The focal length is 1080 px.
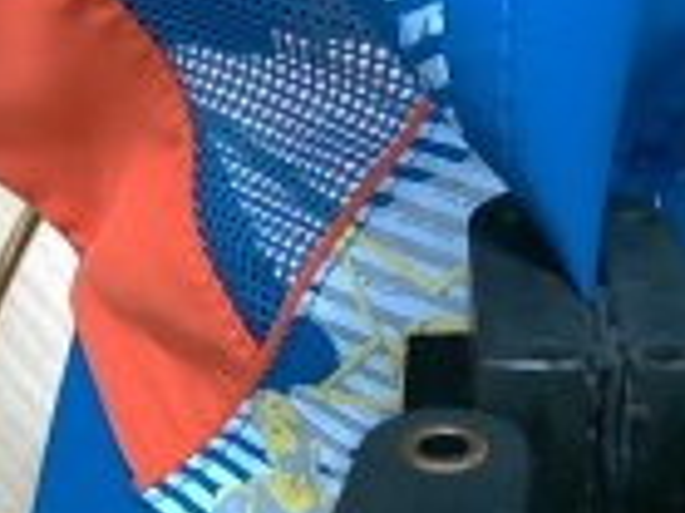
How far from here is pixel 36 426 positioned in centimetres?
45.7

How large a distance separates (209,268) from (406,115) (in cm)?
3.4

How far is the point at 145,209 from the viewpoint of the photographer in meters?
0.144

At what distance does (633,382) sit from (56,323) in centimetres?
42.5

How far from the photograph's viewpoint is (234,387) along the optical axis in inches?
5.50

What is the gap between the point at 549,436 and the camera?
0.081 metres

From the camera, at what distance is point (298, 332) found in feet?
0.438

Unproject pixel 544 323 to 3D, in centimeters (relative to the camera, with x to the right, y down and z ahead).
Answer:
(1.6, 0.5, 8.5)

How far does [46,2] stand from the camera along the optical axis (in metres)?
0.136

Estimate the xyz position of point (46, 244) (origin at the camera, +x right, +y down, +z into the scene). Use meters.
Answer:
(-0.130, -0.006, 0.499)

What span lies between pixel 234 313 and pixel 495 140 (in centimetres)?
5.4

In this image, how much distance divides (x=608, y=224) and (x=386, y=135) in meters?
0.029

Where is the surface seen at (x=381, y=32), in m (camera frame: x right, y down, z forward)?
(0.004, -0.020, 0.096)

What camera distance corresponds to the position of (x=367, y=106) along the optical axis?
0.399ft

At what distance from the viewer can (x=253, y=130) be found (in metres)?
0.131

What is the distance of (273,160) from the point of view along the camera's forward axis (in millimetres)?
130

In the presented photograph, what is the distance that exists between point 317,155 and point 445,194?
1.6 centimetres

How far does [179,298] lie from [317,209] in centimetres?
2.4
